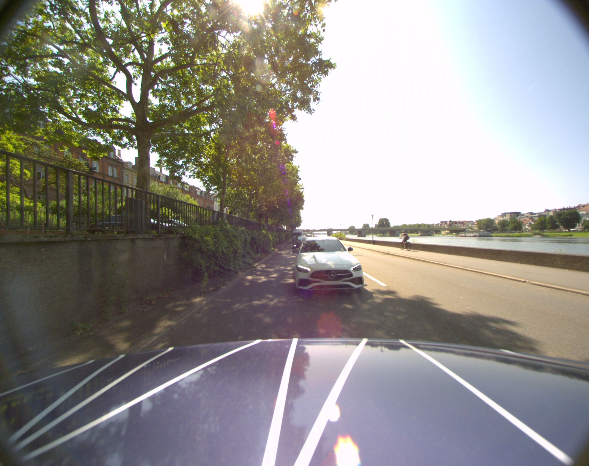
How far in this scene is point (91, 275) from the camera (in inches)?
133

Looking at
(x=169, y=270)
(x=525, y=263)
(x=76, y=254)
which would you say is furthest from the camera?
(x=525, y=263)

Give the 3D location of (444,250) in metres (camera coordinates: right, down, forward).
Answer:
(10.11, 1.02, 14.07)

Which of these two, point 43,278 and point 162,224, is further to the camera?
point 162,224

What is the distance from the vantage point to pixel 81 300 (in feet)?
10.4

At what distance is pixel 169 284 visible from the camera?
5.32 m

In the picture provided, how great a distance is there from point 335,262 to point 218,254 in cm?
384

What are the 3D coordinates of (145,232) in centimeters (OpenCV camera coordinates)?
(-348, -6, 480)

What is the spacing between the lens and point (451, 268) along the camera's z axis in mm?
9389

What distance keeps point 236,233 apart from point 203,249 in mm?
3817

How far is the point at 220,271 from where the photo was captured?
7.64 meters

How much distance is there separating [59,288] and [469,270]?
39.2 feet

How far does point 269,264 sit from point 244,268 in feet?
9.65

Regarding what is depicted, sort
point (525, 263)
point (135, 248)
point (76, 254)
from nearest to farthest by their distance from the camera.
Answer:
1. point (76, 254)
2. point (135, 248)
3. point (525, 263)

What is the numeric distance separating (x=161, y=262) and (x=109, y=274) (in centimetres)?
146

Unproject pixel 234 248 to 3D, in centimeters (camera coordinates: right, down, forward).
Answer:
(-245, 52, 834)

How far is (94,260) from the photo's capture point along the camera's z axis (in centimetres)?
340

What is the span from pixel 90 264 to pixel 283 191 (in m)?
26.3

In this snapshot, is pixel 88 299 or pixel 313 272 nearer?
pixel 88 299

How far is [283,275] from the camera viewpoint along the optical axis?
28.5 feet

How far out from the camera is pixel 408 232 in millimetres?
16858

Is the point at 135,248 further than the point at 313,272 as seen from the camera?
No

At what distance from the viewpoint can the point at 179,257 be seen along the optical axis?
229 inches
